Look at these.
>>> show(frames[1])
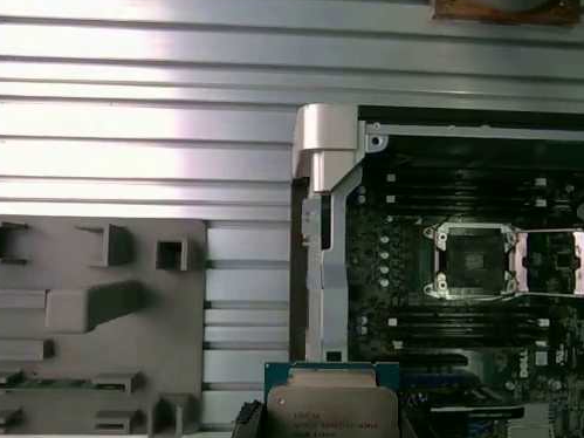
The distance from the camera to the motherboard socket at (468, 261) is 0.446 meters.
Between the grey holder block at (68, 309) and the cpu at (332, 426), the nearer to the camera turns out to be the cpu.
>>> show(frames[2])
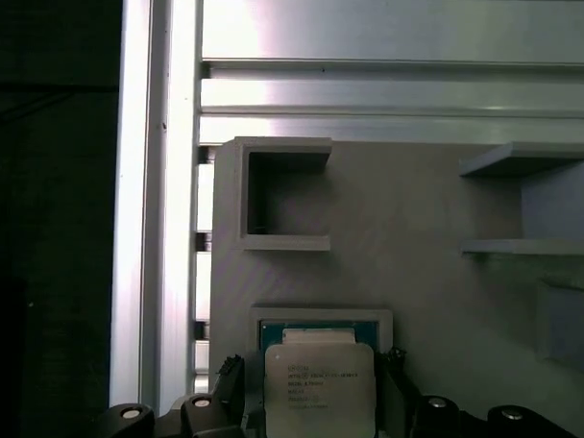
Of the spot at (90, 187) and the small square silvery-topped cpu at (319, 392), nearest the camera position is the small square silvery-topped cpu at (319, 392).
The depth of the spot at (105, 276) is 1.004 meters.
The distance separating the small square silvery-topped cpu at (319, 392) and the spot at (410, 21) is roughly 0.168 meters.
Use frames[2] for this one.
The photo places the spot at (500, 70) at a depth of 0.179 meters.
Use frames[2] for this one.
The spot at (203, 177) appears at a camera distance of 0.175 meters.
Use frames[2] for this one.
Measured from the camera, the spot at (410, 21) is 0.178 meters away.
